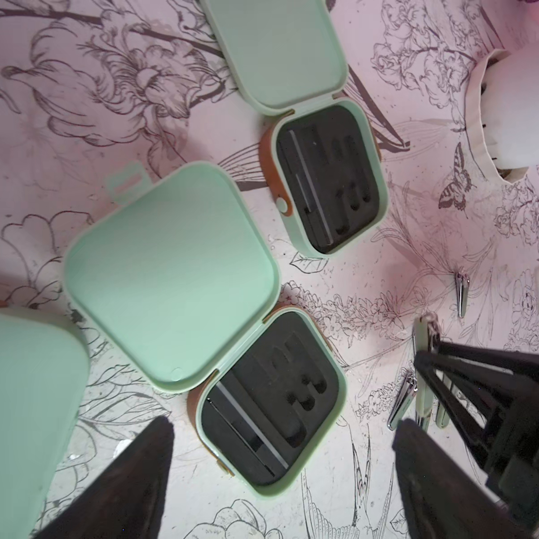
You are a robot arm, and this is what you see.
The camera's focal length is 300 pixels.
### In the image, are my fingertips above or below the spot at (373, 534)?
above

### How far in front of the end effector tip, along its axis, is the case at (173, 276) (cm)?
9.2

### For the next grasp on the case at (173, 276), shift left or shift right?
left

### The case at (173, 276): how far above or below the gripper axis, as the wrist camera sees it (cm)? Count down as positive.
-0.3

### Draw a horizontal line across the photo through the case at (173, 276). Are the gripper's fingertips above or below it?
below

